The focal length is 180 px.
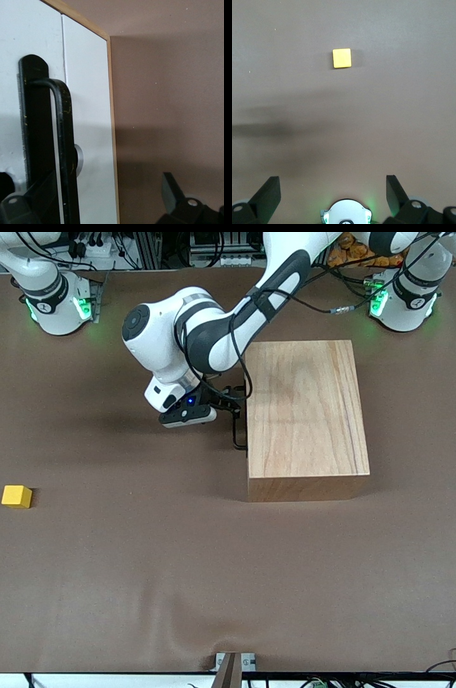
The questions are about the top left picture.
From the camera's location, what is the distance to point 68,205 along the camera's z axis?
0.456ft

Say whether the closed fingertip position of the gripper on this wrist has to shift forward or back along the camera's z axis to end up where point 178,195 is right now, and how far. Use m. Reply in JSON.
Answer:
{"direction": "back", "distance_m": 0.052}

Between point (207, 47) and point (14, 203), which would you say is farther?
point (207, 47)

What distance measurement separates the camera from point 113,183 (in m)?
0.290

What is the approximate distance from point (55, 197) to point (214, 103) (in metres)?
0.218

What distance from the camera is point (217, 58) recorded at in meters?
0.229

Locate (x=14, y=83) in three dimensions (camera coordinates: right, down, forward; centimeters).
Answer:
(-7.4, -2.2, 14.2)

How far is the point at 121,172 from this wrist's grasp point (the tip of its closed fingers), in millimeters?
145

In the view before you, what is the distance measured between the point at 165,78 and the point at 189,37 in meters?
0.063

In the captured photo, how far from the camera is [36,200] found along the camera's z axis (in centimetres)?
11.9

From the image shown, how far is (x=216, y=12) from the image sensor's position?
227 millimetres

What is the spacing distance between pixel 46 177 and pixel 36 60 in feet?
0.313

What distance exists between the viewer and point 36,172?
0.146m

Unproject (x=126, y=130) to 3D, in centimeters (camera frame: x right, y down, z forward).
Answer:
(2.4, 3.0, 29.5)

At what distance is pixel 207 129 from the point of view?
0.239 metres

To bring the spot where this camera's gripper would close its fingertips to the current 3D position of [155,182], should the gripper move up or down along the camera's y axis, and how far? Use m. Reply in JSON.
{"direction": "down", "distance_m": 0.045}

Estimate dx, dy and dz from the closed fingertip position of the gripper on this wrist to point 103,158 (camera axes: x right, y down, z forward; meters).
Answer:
(-0.010, 0.003, 0.101)

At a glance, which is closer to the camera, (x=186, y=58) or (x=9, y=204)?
(x=9, y=204)

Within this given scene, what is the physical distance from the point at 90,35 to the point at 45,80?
135mm

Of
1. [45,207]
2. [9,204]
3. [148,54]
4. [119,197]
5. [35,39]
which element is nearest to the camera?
[9,204]

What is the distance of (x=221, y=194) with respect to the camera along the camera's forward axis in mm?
236

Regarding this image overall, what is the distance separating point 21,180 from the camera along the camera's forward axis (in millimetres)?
142

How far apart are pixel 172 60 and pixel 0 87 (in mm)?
214

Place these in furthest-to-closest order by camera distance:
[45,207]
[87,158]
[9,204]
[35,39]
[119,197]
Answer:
[119,197] → [87,158] → [35,39] → [45,207] → [9,204]

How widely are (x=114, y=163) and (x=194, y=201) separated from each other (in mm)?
205

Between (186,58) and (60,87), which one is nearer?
(60,87)

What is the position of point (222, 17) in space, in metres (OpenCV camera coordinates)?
(0.142, -0.121, 0.224)
